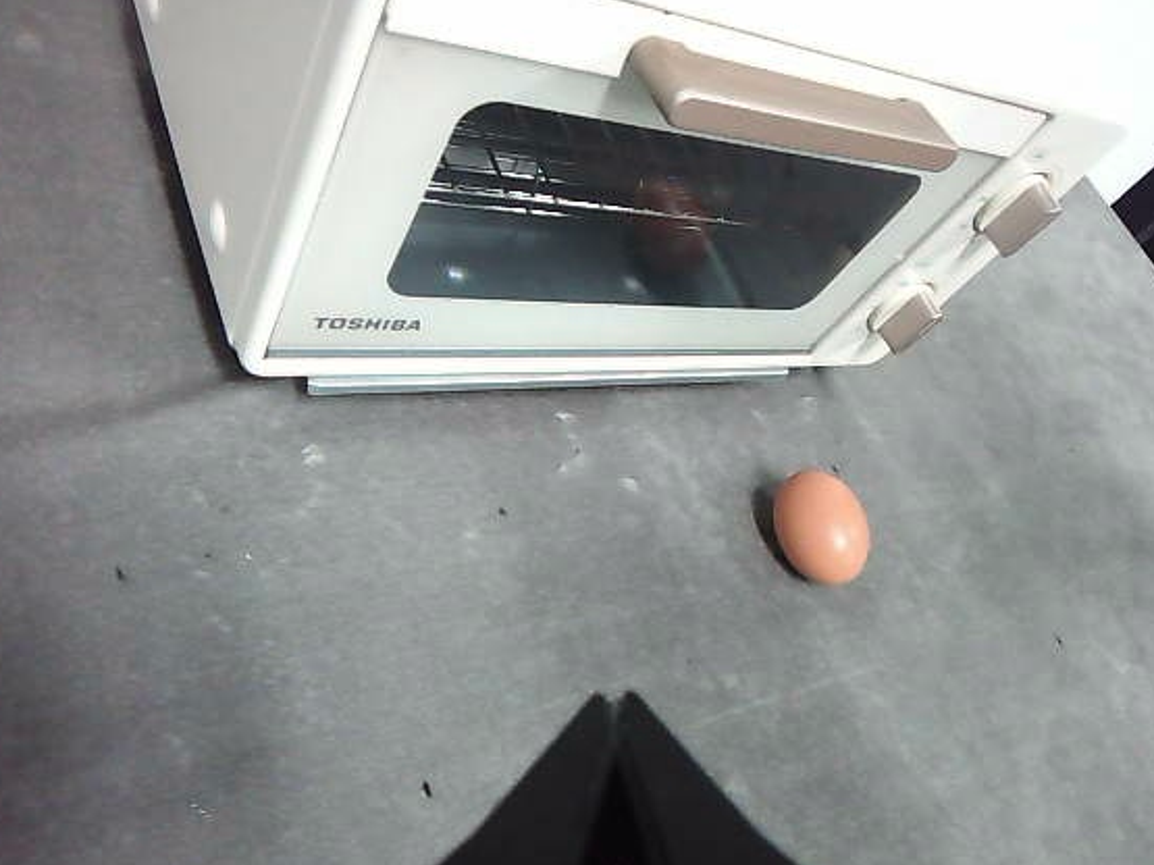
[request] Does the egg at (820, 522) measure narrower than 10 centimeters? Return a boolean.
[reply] True
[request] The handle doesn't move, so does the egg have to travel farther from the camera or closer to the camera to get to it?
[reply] Closer
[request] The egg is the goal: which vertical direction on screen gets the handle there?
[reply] Down
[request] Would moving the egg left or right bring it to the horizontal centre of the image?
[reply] Left
